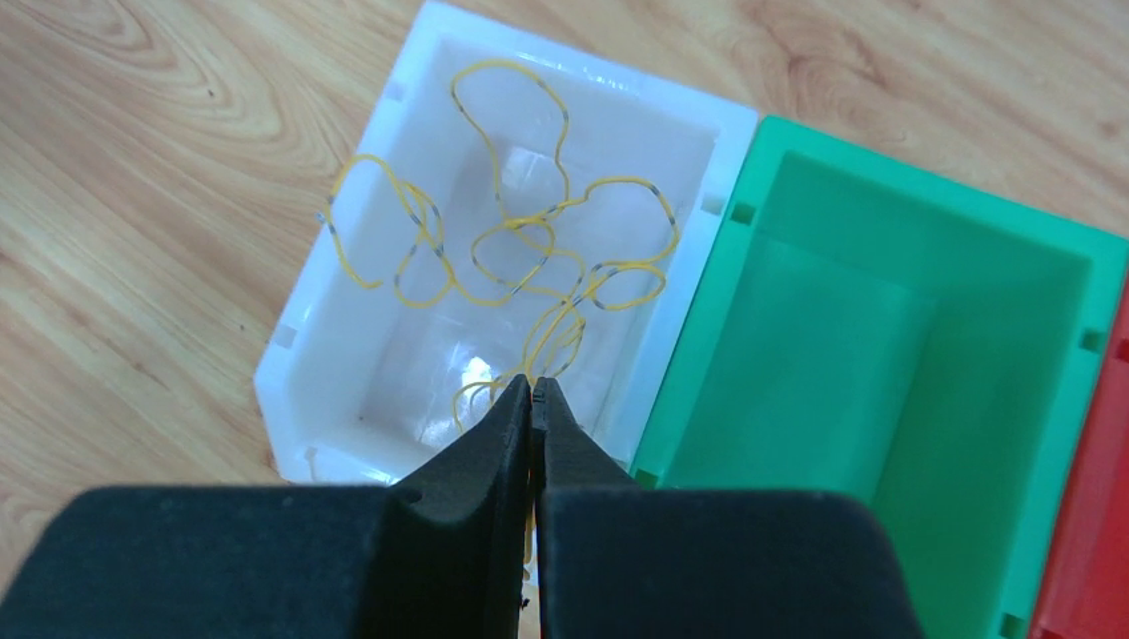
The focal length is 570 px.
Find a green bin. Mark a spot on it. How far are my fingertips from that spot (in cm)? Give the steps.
Where the fingertips would meet: pixel (536, 391), depth ≈ 14.9 cm
Green bin: pixel (887, 360), depth ≈ 24.8 cm
Forward = object depth - fingertip depth = 24.8 - 14.9 = 9.9 cm
Right of the fingertips ≈ 14.9 cm
Down from the fingertips ≈ 0.0 cm
Distance = sqrt(forward^2 + right^2 + down^2) = sqrt(9.9^2 + 14.9^2 + 0.0^2) = 17.9 cm
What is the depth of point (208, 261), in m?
0.27
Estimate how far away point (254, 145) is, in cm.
27.4
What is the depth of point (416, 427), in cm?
25.3
